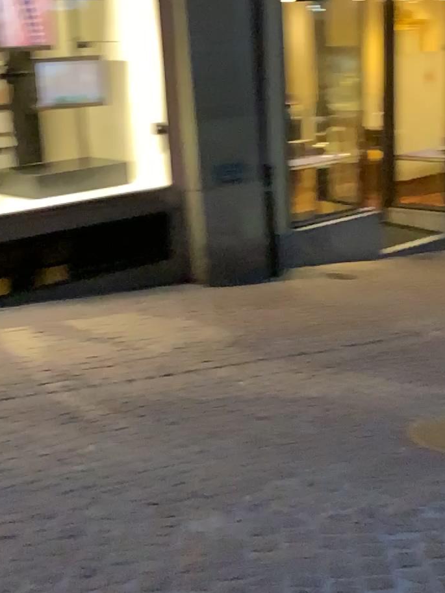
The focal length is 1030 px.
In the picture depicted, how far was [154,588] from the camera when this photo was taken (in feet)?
9.22

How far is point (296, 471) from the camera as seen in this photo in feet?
12.3

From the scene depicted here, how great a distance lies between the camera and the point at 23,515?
133 inches

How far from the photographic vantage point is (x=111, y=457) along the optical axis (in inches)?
156

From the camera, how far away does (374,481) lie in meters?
3.61
